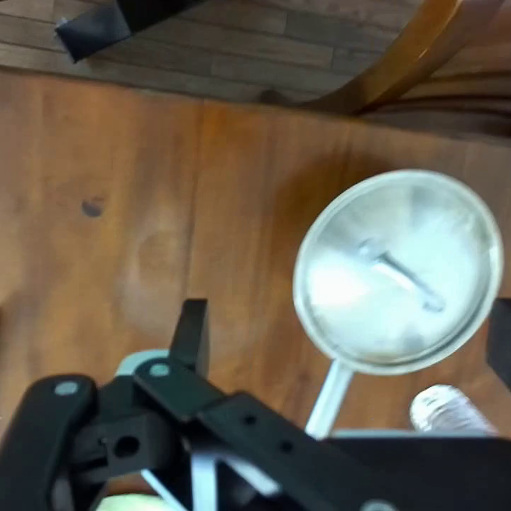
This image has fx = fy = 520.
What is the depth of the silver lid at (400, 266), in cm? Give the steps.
Physical span ≈ 19.3 cm
Opposite edges: (349, 366), (447, 176)
Span in the image = √((447 - 349)² + (366 - 176)²) = 214 px
Distance from the camera = focal length × physical span / span in the image = 520 × 19.3 / 214 = 46.9 cm
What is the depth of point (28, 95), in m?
0.467
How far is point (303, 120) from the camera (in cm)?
50.5
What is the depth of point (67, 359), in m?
0.545
